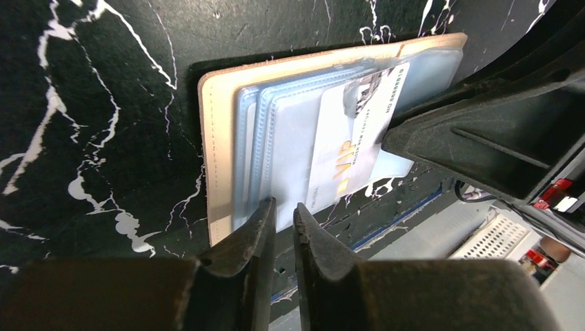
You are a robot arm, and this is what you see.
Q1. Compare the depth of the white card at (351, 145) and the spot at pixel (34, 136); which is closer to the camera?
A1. spot at pixel (34, 136)

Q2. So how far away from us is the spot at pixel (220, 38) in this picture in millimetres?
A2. 96

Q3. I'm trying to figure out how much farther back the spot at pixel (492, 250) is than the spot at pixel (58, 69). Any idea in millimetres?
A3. 677

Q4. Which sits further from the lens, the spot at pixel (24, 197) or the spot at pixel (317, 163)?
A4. spot at pixel (317, 163)

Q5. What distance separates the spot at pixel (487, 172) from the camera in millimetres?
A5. 168

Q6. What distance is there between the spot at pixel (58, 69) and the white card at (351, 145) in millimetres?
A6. 128

